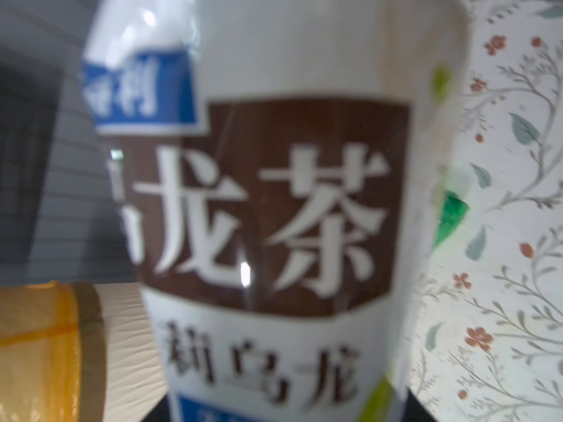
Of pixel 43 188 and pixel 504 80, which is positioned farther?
pixel 43 188

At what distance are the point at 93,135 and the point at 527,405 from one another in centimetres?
70.1

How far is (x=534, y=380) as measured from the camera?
18.1cm

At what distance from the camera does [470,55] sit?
0.23 metres

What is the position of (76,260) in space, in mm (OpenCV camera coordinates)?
(-503, 113, 608)

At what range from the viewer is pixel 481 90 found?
22.0 cm

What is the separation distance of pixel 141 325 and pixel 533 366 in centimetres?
45.4

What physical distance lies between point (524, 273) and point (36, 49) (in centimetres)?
67.7

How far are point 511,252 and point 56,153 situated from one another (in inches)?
27.39

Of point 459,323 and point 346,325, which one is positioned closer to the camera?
point 346,325

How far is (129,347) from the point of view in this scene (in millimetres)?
346

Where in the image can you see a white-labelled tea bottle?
[295,205]

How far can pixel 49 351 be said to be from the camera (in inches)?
11.42

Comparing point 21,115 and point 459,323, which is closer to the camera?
point 459,323

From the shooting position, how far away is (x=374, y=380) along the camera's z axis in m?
0.07

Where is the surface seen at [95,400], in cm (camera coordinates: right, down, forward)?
(-22.6, 21.6, 30.3)

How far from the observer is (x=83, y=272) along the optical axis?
0.64 meters

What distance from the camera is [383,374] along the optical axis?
68 mm
